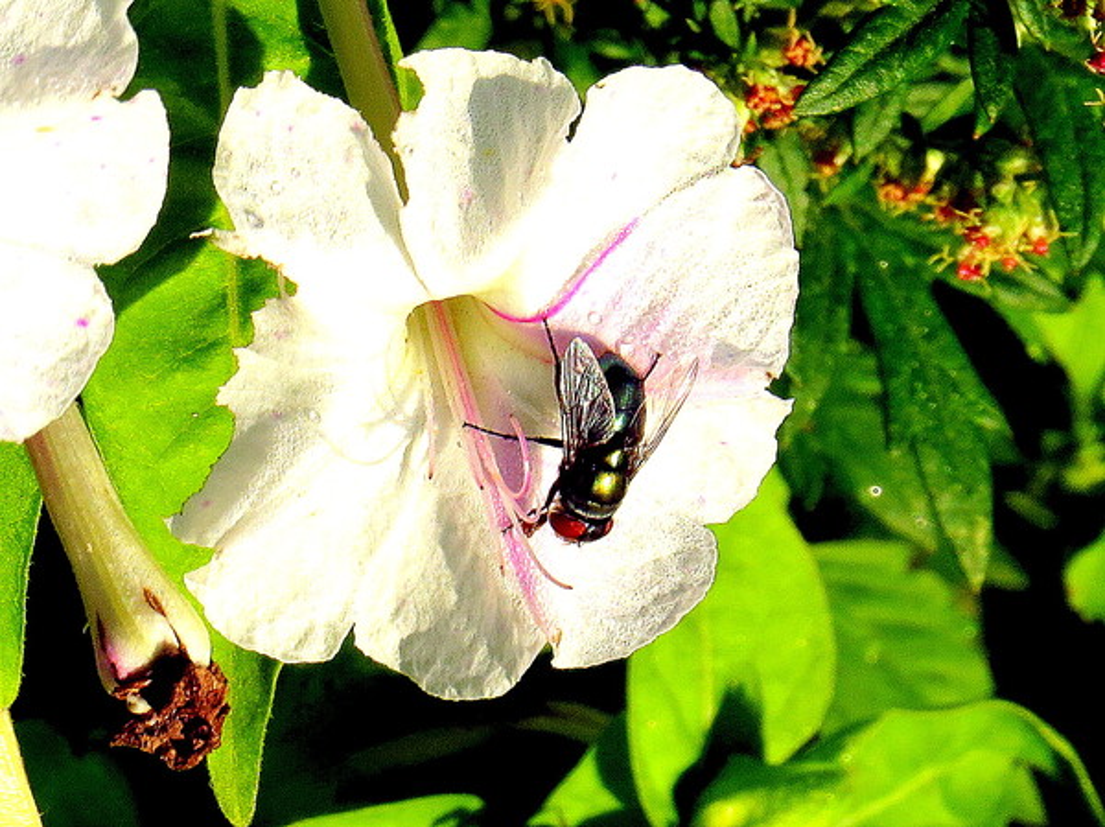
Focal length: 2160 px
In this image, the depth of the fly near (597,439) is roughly 10 centimetres.
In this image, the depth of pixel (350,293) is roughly 9 centimetres.
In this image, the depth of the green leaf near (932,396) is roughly 12 centimetres.
